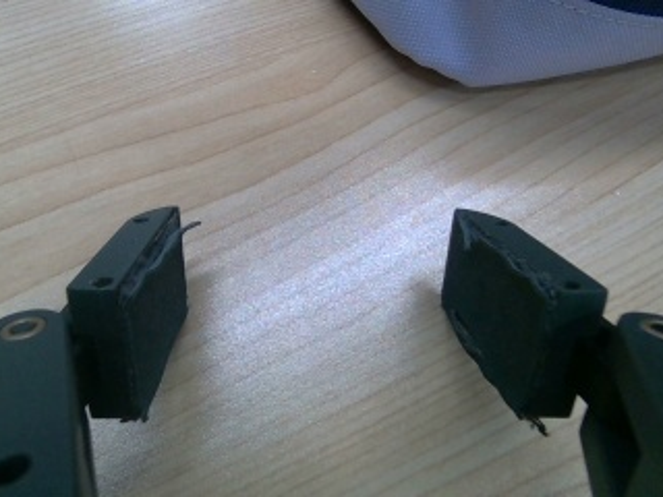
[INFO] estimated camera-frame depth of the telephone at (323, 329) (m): telephone not found
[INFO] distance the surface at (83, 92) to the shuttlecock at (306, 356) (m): not found
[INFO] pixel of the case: (533, 40)
